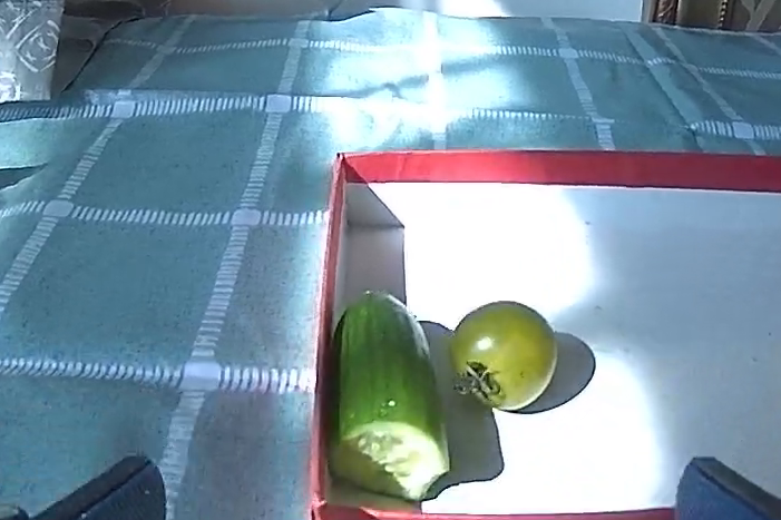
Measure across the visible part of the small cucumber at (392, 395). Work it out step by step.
True size: about 3.0 cm
Edges: (336, 393), (440, 398)
Apparent size = sqrt((440 - 336)^2 + (398 - 393)^2) = 104 px
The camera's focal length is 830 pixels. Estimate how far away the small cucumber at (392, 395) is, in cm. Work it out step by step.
Distance from the camera = focal length * true size / apparent size = 830 * 3.0 / 104 = 23.9 cm
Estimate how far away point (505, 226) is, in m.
0.356
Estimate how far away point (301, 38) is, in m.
0.535
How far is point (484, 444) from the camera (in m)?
0.257
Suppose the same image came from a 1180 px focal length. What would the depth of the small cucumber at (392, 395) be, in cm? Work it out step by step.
Distance from the camera = focal length * true size / apparent size = 1180 * 3.0 / 104 = 34.0 cm
